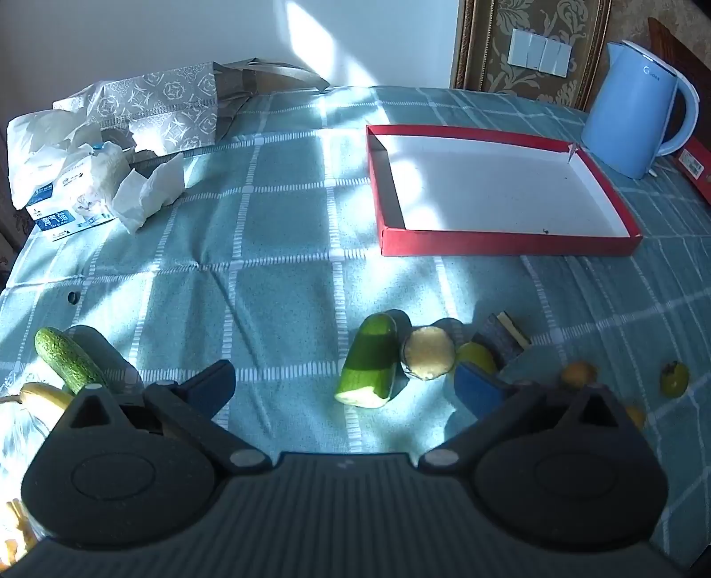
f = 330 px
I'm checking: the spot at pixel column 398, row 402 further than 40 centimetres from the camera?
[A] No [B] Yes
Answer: [A]
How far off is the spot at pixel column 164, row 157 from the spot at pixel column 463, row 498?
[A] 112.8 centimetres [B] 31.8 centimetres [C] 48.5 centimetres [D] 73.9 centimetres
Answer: [C]
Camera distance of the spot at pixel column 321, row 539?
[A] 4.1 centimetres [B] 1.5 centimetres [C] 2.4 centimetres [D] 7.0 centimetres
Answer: [A]
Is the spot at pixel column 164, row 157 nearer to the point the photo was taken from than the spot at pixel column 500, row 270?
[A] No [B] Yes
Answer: [A]
